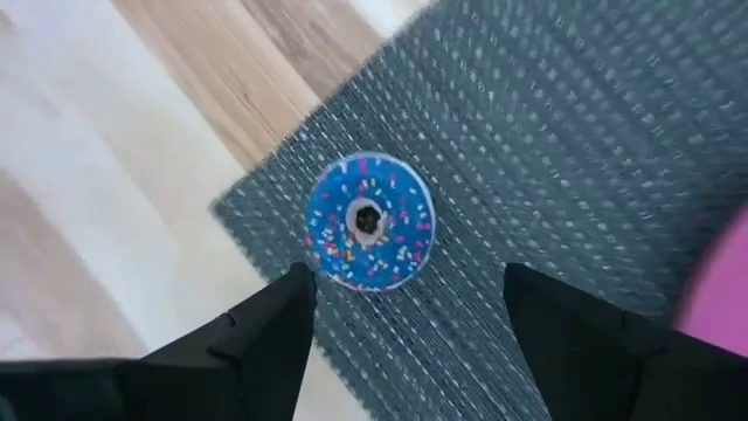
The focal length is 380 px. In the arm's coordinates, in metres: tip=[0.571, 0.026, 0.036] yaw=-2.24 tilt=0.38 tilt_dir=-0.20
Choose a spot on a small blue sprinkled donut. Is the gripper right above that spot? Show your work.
Small blue sprinkled donut: pixel (371, 234)
Where the gripper would land: (418, 265)
Error right in the picture: about -0.017 m
Error up in the picture: about 0.011 m
Picture right, in the arm's axes = (cos(yaw), sin(yaw)) = (cos(-2.24), sin(-2.24)) = (-0.620, -0.784)
Picture up, in the arm's axes = (-sin(yaw), cos(yaw)) = (0.784, -0.620)
Move = error right * picture right + error up * picture up = -0.017 * (-0.620, -0.784) + 0.011 * (0.784, -0.620) = (0.019, 0.007) m
Goal = tip + move = (0.571, 0.026) + (0.019, 0.007) = (0.590, 0.033) m
Length of the move = sqrt(0.019^2 + 0.007^2) = 0.02025 m
Lined up (within 0.02 m)? 0.02025 >= 0.02, so no
